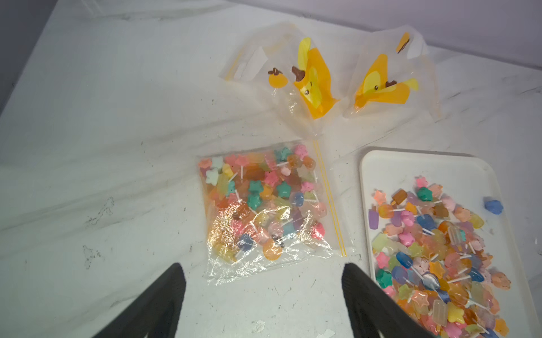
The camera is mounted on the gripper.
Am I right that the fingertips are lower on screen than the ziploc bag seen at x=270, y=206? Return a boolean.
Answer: true
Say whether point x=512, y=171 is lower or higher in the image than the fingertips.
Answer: higher
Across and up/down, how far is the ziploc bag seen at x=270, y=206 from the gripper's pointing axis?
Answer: right by 0.4 cm, down by 8.9 cm
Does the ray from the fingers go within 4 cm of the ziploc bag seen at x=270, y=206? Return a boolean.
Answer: false
